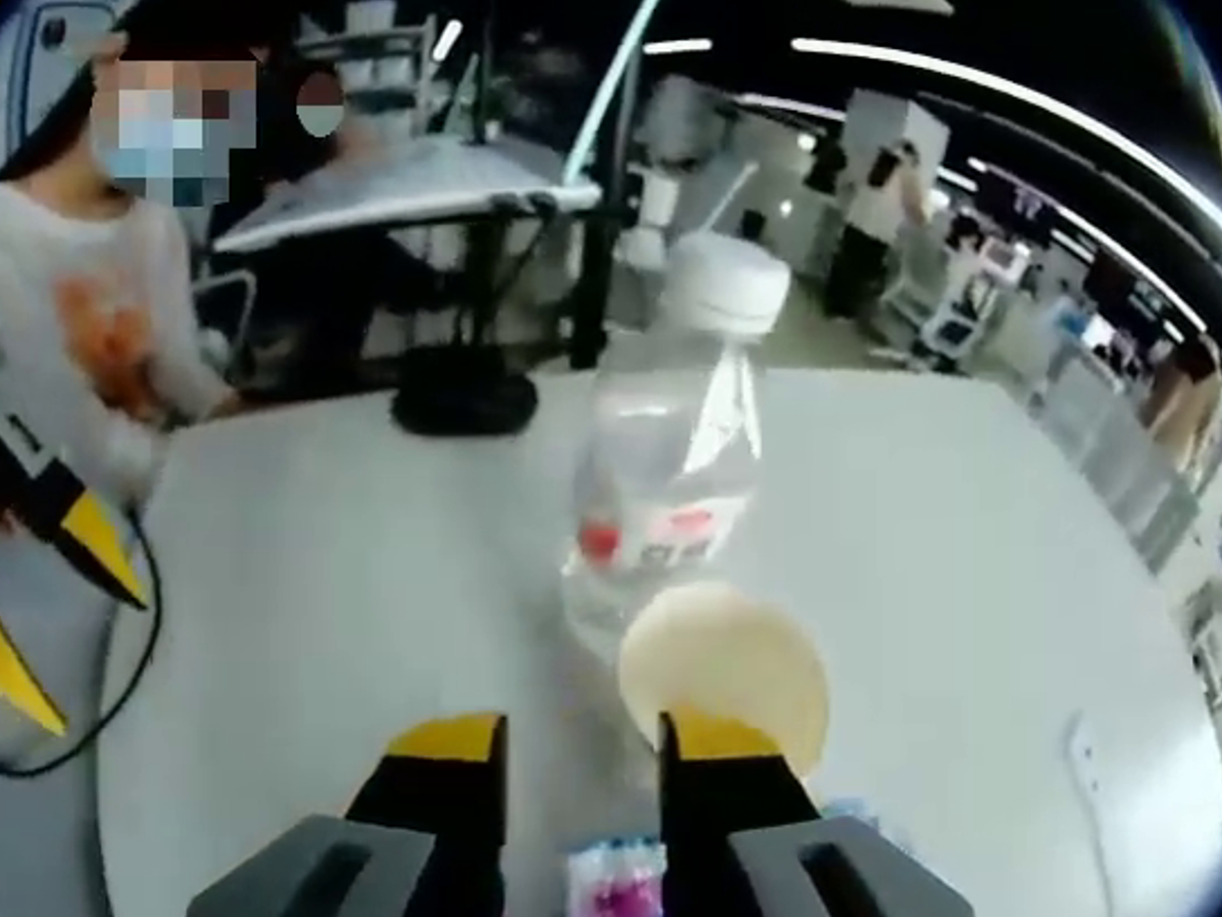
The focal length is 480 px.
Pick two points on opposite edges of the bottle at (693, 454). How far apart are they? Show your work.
Actual size: about 5.1 cm
Edge pixels: (592, 433), (757, 468)
Apparent size = sqrt((757 - 592)^2 + (468 - 433)^2) = 169 px
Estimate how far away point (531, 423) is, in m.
0.326
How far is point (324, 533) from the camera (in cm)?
24.2
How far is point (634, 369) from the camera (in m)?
0.133
